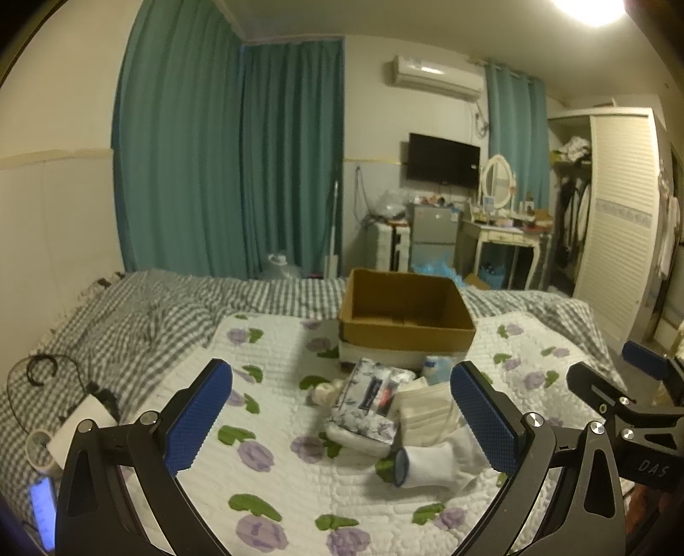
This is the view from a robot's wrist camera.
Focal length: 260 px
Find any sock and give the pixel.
(431, 464)

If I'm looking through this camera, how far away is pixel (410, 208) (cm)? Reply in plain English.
Close to 198.5 cm.

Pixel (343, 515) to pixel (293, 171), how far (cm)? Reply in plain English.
241.0 cm or so.

